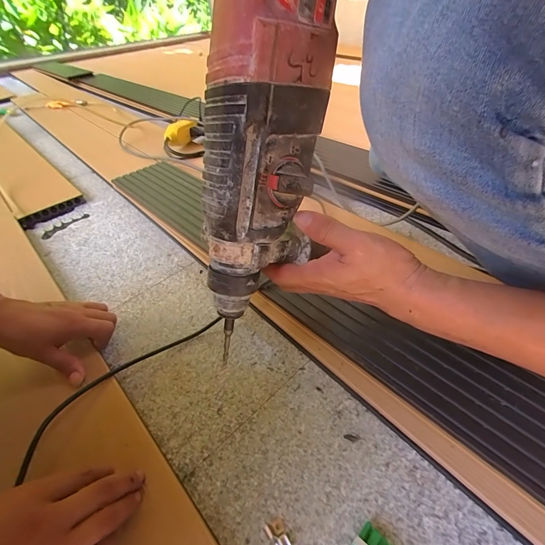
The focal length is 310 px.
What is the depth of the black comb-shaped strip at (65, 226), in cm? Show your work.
Edges: (41, 239), (88, 213)
Real span ≈ 12.4 cm
Span in pixels = √((88 - 41)² + (239 - 213)²) = 54 px
Distance = focal length × real span / span in pixels = 310 × 12.4 / 54 = 71.2 cm
